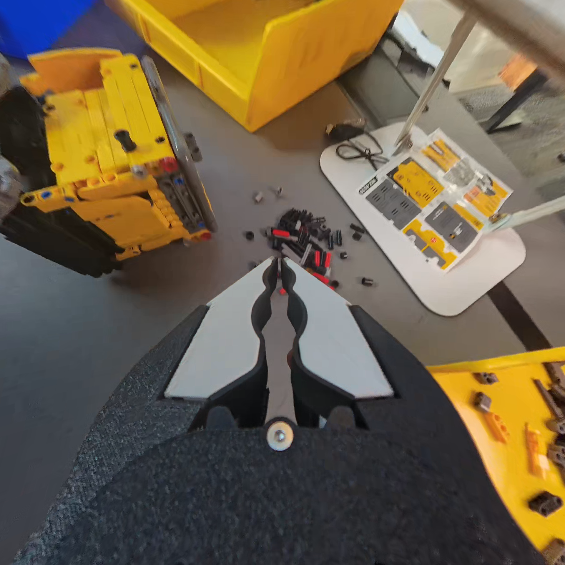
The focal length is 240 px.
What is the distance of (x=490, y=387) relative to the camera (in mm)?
209

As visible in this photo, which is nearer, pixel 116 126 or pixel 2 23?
pixel 116 126

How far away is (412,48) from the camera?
375 mm

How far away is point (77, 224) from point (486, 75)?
2.683m

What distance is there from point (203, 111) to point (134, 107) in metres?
0.164

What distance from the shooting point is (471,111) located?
153.4 cm

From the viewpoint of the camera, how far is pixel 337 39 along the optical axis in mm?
252

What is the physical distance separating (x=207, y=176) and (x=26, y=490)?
265 mm

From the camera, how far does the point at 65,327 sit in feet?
0.576

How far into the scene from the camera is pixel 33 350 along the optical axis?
0.168 metres

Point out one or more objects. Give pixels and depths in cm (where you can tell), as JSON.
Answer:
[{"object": "coiled black cord", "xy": [357, 151]}, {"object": "yellow-and-grey sticker sheet", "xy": [434, 198], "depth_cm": 26.1}]

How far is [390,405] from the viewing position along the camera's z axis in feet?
0.202

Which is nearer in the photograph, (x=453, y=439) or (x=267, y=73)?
(x=453, y=439)

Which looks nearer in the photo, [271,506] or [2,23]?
[271,506]

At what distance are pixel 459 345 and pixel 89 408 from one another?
1.003 feet

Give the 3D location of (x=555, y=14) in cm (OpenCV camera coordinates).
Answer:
(12.1, -11.9, 10.5)

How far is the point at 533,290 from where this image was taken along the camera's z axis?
0.849ft

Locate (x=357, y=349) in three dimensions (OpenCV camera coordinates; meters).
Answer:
(0.024, 0.022, 0.077)
